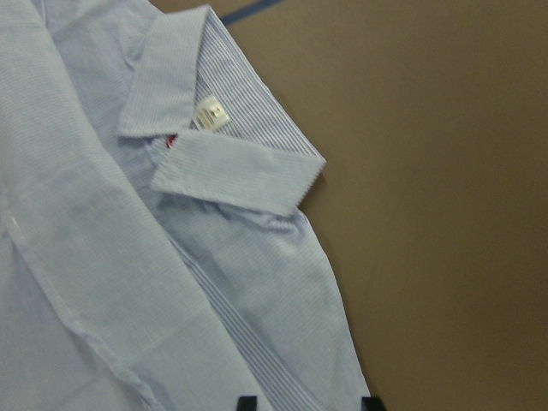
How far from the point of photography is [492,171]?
0.885ft

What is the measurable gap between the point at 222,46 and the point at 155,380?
0.245 m

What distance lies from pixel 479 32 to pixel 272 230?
0.215 metres

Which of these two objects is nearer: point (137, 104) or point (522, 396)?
point (522, 396)

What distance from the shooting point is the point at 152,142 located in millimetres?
295

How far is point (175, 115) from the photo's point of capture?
11.74 inches

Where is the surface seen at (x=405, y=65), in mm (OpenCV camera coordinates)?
(97, -104, 295)

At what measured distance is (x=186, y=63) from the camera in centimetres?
30.3

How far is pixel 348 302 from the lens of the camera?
0.845ft

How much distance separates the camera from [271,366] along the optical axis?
0.806 feet

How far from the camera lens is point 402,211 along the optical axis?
0.882 ft

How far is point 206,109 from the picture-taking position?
301 mm

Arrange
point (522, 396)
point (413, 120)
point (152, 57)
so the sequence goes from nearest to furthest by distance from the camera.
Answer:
point (522, 396) → point (413, 120) → point (152, 57)

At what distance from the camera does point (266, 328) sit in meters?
0.251

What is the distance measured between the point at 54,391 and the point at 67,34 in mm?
273

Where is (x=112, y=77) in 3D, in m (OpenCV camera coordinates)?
(-0.128, -0.100, 0.312)

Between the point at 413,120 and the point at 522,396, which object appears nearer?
the point at 522,396

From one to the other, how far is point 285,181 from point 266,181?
0.013m

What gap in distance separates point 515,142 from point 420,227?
0.090m

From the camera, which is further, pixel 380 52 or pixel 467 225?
pixel 380 52

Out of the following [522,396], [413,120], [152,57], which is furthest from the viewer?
[152,57]

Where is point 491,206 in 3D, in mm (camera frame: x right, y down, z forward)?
(145, 2, 264)

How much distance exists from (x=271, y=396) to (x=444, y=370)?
0.352 feet
